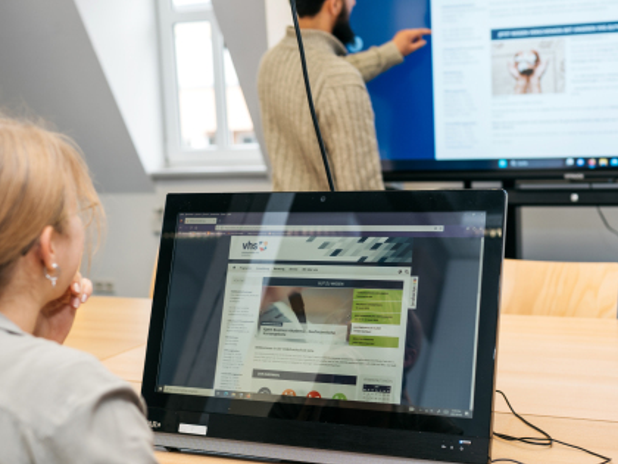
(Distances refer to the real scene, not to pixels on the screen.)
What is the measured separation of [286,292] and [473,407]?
0.26m

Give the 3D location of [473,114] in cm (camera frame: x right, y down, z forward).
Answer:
(57, -41, 263)

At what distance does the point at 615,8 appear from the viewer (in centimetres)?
238

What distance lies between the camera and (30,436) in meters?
0.53

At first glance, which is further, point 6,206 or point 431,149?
point 431,149

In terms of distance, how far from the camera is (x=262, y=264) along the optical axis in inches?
37.5

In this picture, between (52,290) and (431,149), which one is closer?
(52,290)

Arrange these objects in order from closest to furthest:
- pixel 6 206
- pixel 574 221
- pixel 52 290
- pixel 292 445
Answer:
pixel 6 206
pixel 52 290
pixel 292 445
pixel 574 221

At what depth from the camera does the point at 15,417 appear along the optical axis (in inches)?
21.0

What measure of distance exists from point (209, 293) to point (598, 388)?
2.03ft

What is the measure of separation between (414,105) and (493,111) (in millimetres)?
284

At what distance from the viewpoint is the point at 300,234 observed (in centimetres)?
95

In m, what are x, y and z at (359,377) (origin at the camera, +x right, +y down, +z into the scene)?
(0.06, 0.17, 0.87)

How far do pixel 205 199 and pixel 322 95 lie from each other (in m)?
0.99

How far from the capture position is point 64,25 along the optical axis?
3.82 meters

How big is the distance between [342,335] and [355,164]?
109 cm

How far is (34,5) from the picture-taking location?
12.6 ft

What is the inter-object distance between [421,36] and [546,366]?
5.38ft

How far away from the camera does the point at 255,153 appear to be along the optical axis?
4209mm

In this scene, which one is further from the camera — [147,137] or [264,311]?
[147,137]

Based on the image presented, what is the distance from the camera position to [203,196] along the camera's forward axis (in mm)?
1021

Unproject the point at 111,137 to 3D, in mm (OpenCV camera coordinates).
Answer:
(-1050, -500, 4119)

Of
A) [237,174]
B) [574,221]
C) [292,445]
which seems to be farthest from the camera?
[237,174]
